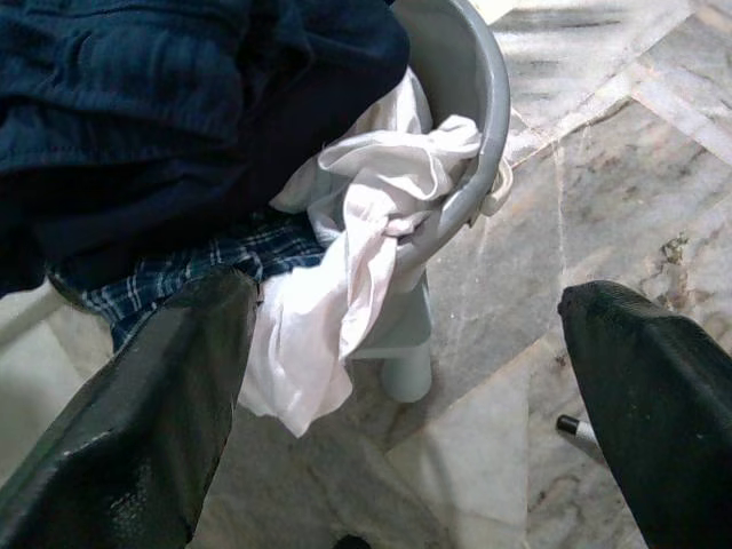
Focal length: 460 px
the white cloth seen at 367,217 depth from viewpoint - 0.245m.
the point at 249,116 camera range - 0.216m.
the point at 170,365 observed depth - 0.063m.
